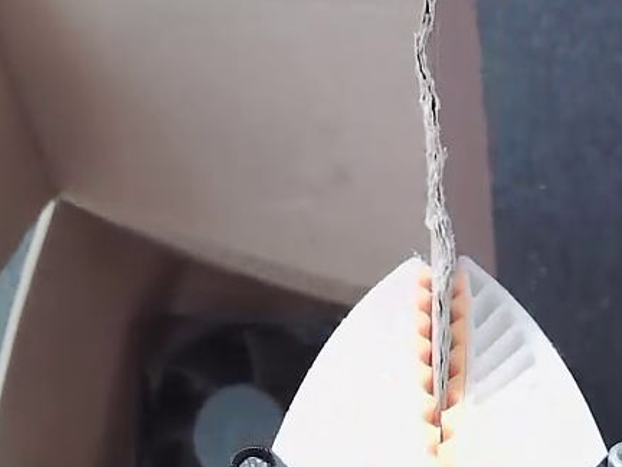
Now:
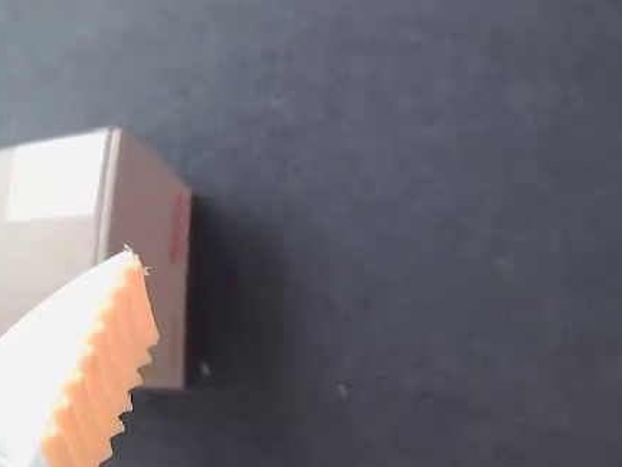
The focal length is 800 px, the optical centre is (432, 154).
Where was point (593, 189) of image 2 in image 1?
out of view
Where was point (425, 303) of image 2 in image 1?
out of view
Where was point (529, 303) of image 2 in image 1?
out of view
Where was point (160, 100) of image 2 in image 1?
[537, 157]
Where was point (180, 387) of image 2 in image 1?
out of view
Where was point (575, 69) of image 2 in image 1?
out of view
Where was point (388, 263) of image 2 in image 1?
out of view
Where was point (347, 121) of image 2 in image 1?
out of view
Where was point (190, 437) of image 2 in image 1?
out of view
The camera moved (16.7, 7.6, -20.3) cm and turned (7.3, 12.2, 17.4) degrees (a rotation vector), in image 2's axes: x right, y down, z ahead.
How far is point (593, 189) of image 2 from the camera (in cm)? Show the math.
Match in image 1: out of view, so can't triangulate
Estimated depth ≈ 42.5 cm
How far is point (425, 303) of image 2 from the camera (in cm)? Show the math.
Match in image 1: out of view, so can't triangulate
Estimated depth ≈ 41.7 cm
